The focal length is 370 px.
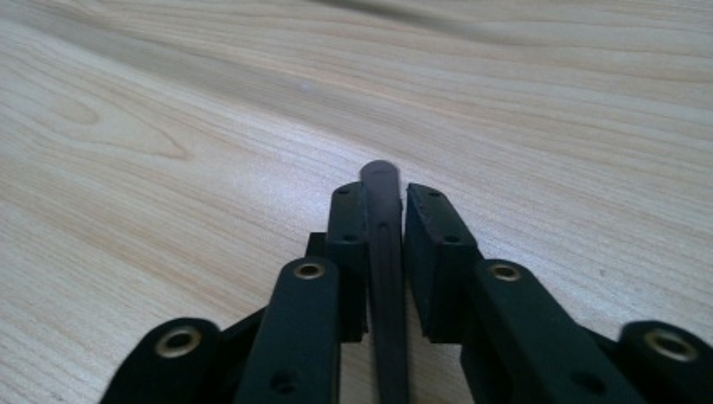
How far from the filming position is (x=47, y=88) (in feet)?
0.529

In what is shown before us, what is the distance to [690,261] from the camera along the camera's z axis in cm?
10.2

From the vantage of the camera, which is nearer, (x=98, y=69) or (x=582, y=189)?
(x=582, y=189)

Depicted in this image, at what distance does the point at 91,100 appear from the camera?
15.5 centimetres

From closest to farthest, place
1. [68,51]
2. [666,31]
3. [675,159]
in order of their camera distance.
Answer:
1. [675,159]
2. [666,31]
3. [68,51]

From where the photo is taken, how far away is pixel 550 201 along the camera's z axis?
4.52 inches

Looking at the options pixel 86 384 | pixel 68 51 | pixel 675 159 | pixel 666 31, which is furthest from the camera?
pixel 68 51

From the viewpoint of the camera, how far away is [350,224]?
7.9cm

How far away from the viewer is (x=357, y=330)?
0.077 m

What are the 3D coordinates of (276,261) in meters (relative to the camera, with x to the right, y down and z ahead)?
(-0.024, 0.018, 0.111)

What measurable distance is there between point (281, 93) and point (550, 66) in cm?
10.8

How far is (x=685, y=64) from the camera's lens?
0.457ft

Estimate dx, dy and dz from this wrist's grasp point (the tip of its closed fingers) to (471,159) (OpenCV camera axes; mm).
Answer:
(31, -21, 12)

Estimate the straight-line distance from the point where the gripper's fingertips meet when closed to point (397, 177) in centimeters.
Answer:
1.6

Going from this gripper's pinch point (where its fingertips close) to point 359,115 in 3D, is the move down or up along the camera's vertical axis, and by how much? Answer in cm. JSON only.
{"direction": "up", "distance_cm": 3.9}

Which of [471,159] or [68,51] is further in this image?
[68,51]

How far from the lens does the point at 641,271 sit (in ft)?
0.333

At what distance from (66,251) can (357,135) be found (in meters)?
0.104

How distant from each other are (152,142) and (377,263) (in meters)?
0.104

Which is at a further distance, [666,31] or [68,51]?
[68,51]

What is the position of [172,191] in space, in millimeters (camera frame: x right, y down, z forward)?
(-64, -4, 127)

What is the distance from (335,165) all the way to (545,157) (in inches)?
2.81

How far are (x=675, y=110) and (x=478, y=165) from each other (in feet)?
0.246

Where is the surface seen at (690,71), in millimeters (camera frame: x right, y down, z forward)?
(126, -49, 137)

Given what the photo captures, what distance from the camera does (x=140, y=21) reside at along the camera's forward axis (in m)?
0.182

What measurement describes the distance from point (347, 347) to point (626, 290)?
78 millimetres

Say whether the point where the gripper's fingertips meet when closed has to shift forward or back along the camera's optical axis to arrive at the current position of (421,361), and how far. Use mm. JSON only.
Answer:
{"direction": "back", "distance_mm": 30}
